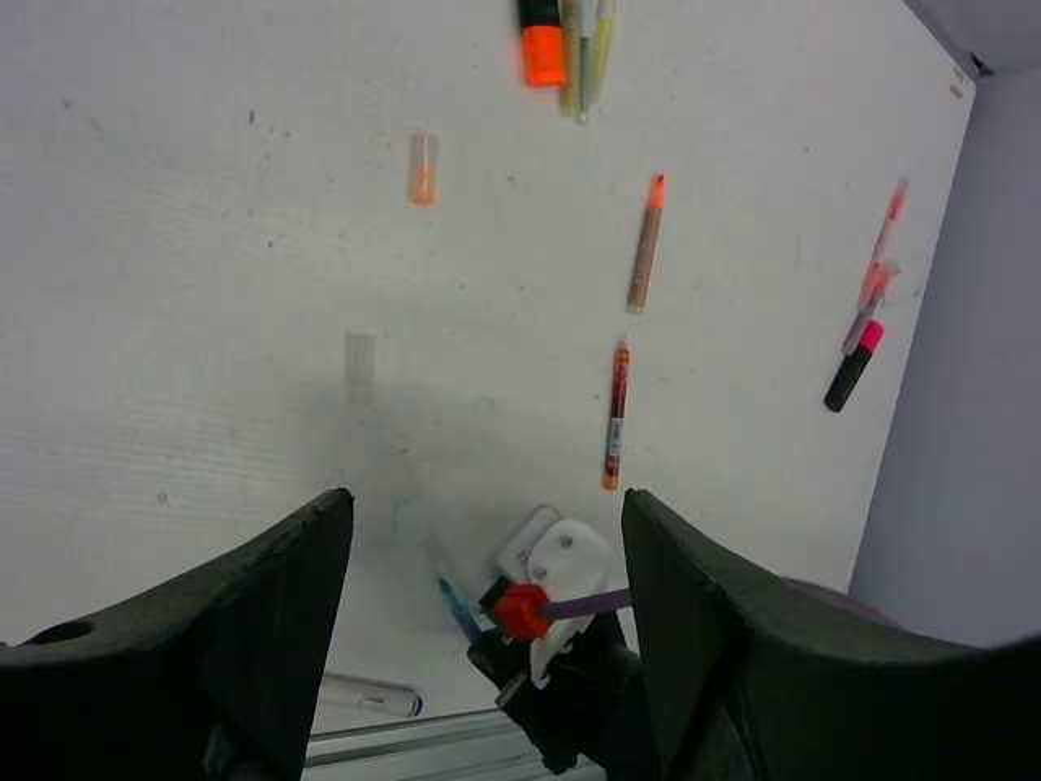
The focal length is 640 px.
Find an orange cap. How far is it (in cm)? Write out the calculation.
Pixel: (544, 41)
Edge pixels: (524, 56), (565, 56)
Span in the image = 565 - 524 = 41 px
True span ≈ 2.6 cm
Distance from the camera = focal length * true span / span in the image = 640 * 2.6 / 41 = 40.6 cm
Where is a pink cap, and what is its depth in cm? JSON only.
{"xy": [872, 334], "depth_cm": 67.0}
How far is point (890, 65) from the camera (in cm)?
62.9
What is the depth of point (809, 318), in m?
0.622
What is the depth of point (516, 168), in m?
0.414
